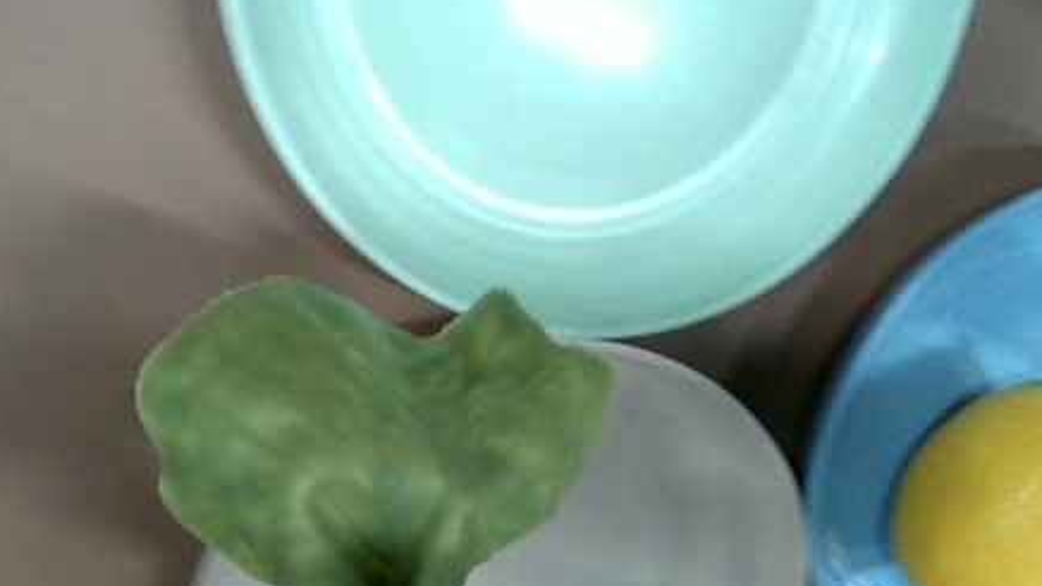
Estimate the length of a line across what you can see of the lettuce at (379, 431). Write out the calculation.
Real size ≈ 5.7 cm
Opposite edges: (222, 296), (510, 544)
Size in pixels = sqrt((510 - 222)^2 + (544 - 296)^2) = 380 px
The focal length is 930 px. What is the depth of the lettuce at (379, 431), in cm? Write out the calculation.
Distance from the camera = focal length * real size / size in pixels = 930 * 5.7 / 380 = 13.9 cm
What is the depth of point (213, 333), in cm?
13.7
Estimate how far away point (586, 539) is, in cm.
30.4
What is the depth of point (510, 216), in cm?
25.8
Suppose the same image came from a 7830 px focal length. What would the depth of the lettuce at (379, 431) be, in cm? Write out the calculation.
Distance from the camera = focal length * real size / size in pixels = 7830 * 5.7 / 380 = 117.5 cm
